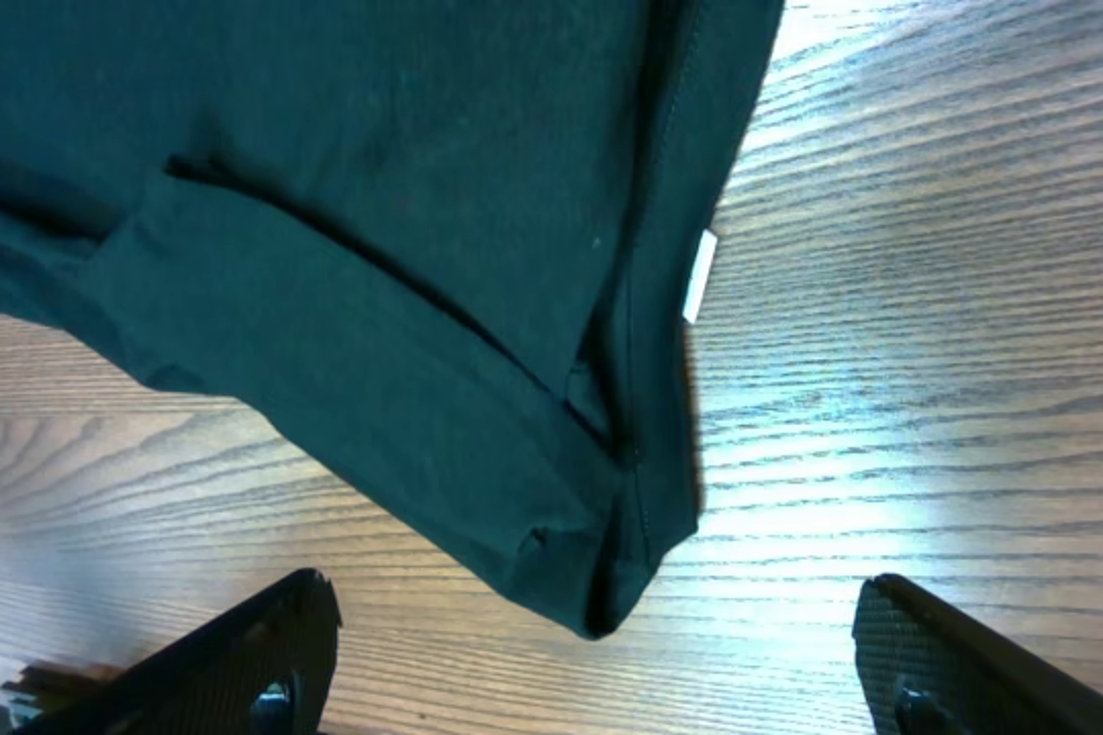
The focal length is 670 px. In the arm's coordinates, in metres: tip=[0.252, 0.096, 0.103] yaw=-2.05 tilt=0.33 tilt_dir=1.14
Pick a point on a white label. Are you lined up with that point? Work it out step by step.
White label: at (707, 235)
Where the gripper would land: (726, 326)
Offset right in the image ~ -0.008 m
Offset up in the image ~ 0.025 m
Image right, in the arm's axes = (cos(yaw), sin(yaw)) = (cos(-2.05), sin(-2.05)) = (-0.461, -0.887)
Image up, in the arm's axes = (-sin(yaw), cos(yaw)) = (0.887, -0.461)
Move = offset right * image right + offset up * image up = -0.008 * (-0.461, -0.887) + 0.025 * (0.887, -0.461) = (0.026, -0.004) m
Target = tip + move = (0.252, 0.096) + (0.026, -0.004) = (0.278, 0.092) m
Length of the move = sqrt(0.026**2 + (-0.004)**2) = 0.026 m
Lined up (within 0.02 m)? 0.026 >= 0.02, so no
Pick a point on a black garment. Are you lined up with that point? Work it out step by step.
Black garment: at (348, 205)
Where the gripper would land: (726, 326)
Offset right in the image ~ -0.123 m
Offset up in the image ~ 0.026 m
Image right, in the arm's axes = (cos(yaw), sin(yaw)) = (cos(-2.05), sin(-2.05)) = (-0.461, -0.887)
Image up, in the arm's axes = (-sin(yaw), cos(yaw)) = (0.887, -0.461)
Move = offset right * image right + offset up * image up = -0.123 * (-0.461, -0.887) + 0.026 * (0.887, -0.461) = (0.080, 0.097) m
Target = tip + move = (0.252, 0.096) + (0.080, 0.097) = (0.332, 0.193) m
Length of the move = sqrt(0.080**2 + 0.097**2) = 0.126 m
Lined up (within 0.02 m)? 0.126 >= 0.02, so no
